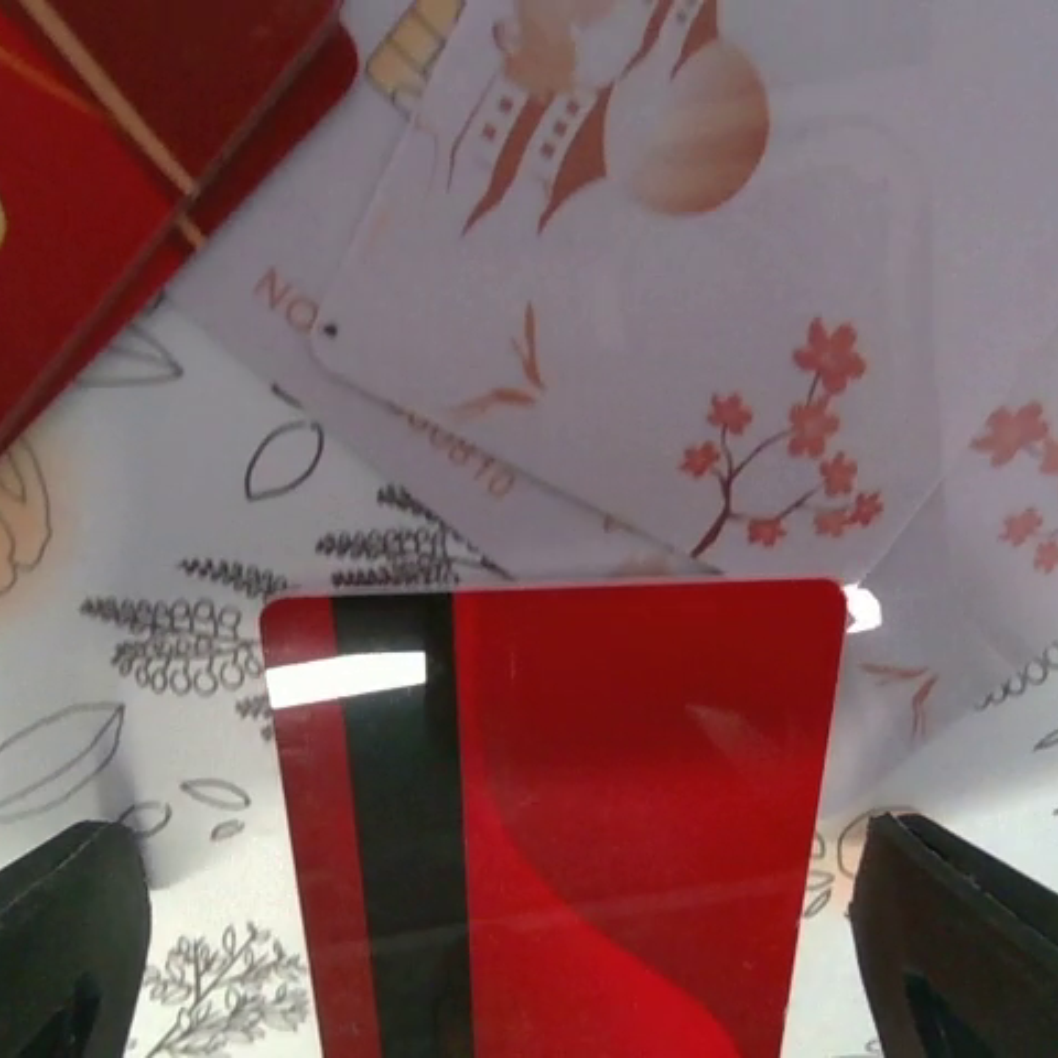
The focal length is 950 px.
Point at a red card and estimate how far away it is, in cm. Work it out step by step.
Position in the image: (554, 739)
Opposite edges: (289, 819), (812, 819)
Apparent size = 812 - 289 = 523 px
Actual size ≈ 5.4 cm
Depth = focal length * actual size / apparent size = 950 * 5.4 / 523 = 9.8 cm
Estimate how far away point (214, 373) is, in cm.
7.8
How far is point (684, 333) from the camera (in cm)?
7.8
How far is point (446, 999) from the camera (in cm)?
10.7
